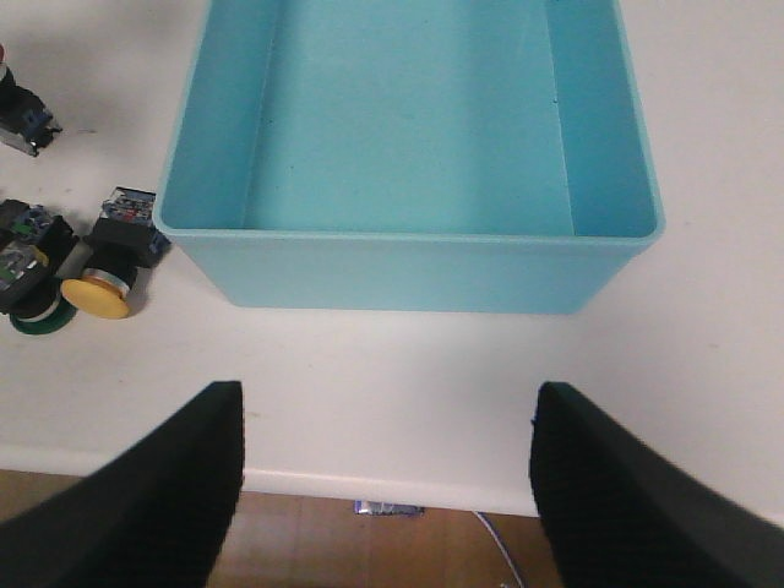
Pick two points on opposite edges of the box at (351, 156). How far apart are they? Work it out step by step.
True span: about 23.1 cm
Opposite edges: (170, 156), (648, 156)
Apparent span = 648 - 170 = 478 px
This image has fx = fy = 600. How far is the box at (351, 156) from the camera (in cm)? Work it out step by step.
Depth = focal length * true span / apparent span = 600 * 23.1 / 478 = 29.0 cm
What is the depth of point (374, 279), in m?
0.322
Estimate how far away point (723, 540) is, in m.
0.066
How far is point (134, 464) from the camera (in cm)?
8.2
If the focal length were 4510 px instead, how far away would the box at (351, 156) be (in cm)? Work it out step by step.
Depth = focal length * true span / apparent span = 4510 * 23.1 / 478 = 218.0 cm
